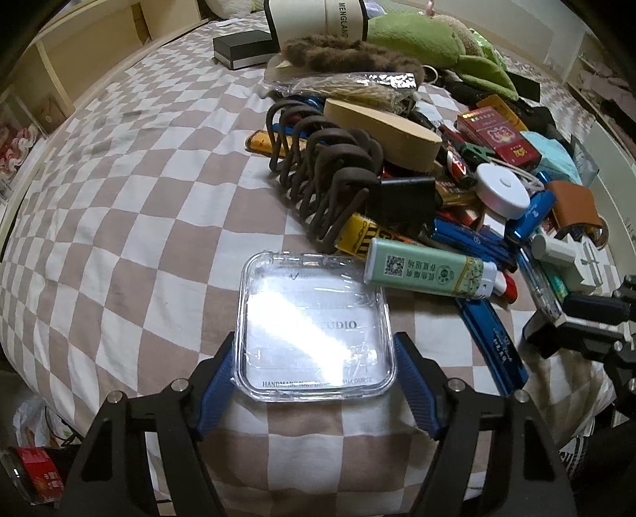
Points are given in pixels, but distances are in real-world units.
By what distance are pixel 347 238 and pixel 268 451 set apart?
11.4 cm

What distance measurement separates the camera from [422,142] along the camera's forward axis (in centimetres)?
11.7

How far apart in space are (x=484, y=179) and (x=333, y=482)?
0.21 meters

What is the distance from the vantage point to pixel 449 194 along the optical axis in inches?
5.19

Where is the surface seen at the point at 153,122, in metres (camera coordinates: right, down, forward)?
(-0.190, -0.176, 0.198)

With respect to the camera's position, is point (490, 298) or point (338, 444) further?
point (490, 298)

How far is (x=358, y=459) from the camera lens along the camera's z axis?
0.10 meters

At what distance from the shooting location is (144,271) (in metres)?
0.13

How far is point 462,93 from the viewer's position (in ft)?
0.75

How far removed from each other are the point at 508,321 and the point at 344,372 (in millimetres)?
116

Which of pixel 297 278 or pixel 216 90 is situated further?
pixel 216 90

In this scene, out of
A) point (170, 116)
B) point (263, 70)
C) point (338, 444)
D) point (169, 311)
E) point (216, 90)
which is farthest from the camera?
point (263, 70)

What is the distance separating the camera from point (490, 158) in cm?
15.6

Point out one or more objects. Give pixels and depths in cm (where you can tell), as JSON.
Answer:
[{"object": "green lighter", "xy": [425, 271], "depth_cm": 11.2}, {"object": "clear square case", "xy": [313, 318]}]

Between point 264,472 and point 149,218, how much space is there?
176mm

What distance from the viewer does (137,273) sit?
126 millimetres

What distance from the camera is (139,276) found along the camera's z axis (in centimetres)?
12.5

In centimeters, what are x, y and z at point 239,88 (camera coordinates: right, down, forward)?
(-9.6, -23.4, 23.4)
